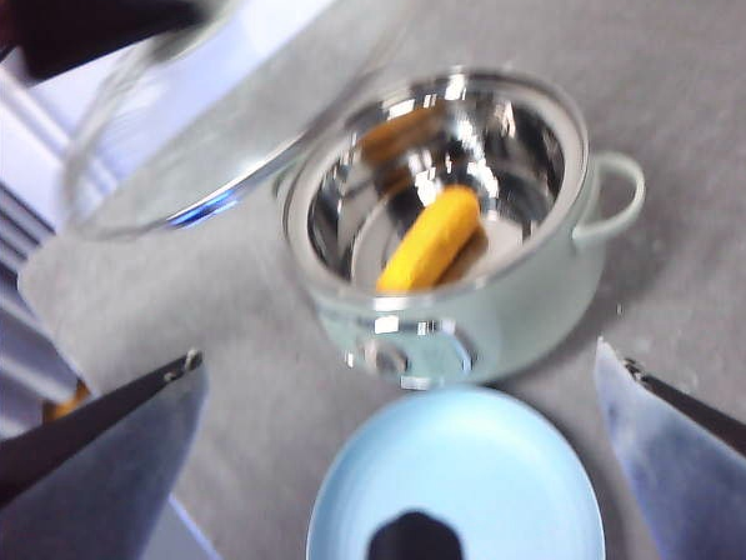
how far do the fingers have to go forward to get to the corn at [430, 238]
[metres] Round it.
0.31
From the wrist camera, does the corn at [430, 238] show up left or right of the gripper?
right
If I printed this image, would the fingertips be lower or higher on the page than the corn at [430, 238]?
lower
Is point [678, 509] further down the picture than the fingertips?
yes
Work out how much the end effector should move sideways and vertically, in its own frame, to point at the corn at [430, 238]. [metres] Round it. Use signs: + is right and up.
(0.02, -0.08)
